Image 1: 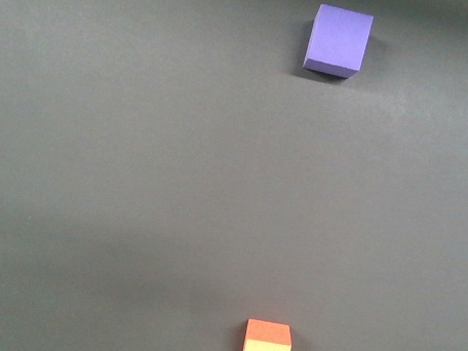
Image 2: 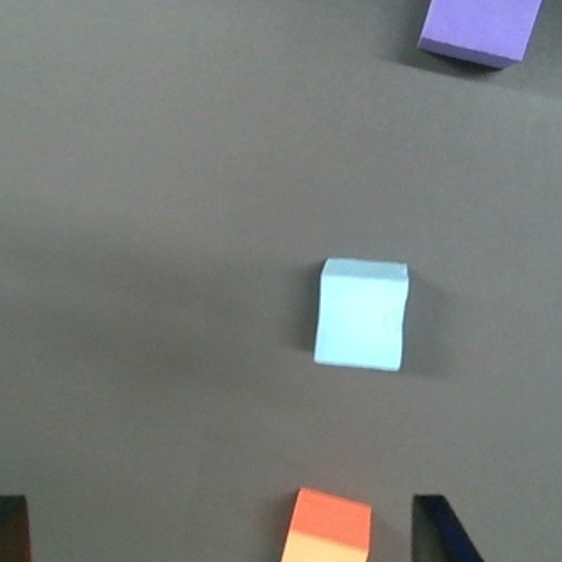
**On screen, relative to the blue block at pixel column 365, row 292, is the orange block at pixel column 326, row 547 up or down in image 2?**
down

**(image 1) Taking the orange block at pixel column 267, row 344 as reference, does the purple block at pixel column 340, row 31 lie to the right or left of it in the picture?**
right

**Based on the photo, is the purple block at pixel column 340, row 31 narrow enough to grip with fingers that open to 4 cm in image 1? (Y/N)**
N

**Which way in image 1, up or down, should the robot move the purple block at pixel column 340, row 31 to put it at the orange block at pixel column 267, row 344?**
down

